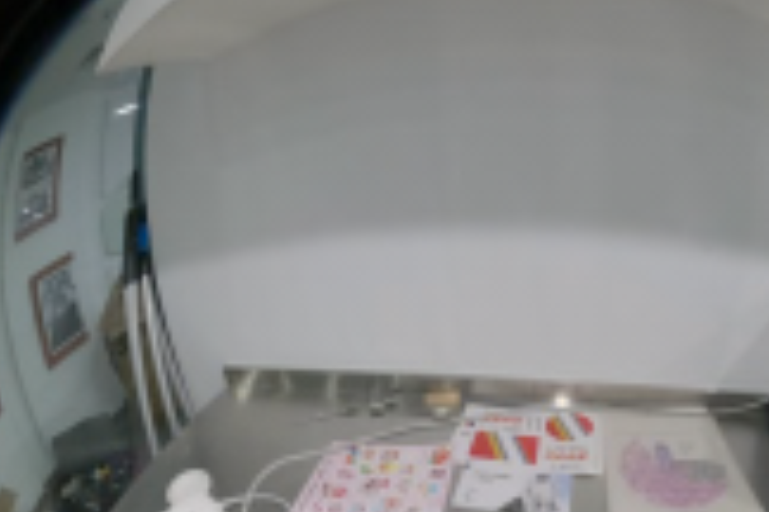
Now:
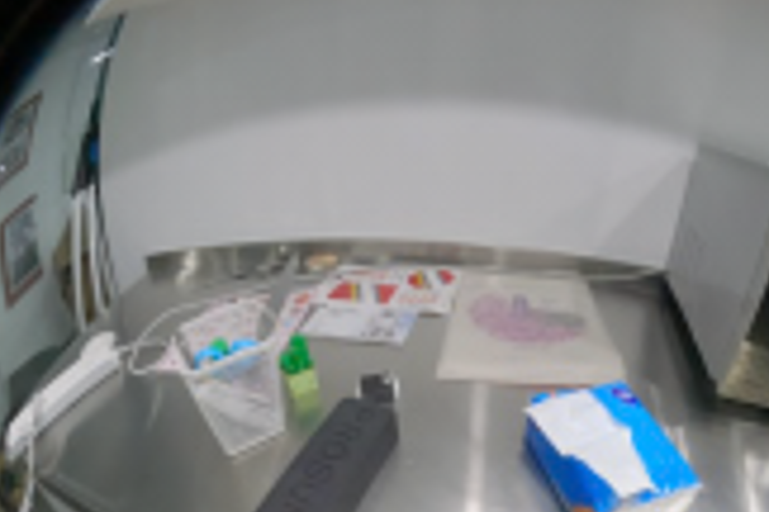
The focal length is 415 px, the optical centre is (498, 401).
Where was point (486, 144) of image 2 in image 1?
[618, 280]
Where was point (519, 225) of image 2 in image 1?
[649, 362]
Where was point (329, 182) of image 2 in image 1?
[447, 315]
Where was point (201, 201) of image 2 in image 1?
[290, 319]
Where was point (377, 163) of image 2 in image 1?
[501, 297]
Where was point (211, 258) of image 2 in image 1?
[307, 383]
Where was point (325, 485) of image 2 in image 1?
out of view
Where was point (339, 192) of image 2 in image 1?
[459, 326]
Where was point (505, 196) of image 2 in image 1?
[636, 334]
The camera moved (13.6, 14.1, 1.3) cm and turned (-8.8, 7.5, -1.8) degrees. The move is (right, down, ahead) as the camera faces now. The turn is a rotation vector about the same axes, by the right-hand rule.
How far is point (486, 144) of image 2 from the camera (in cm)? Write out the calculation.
Match in image 1: (618, 280)
Lens distortion: too large to triangulate
Depth by eye ≈ 58.1 cm
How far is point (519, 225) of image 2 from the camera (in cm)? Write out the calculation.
Match in image 1: (649, 362)
Lens distortion: too large to triangulate
Depth by eye ≈ 67.4 cm
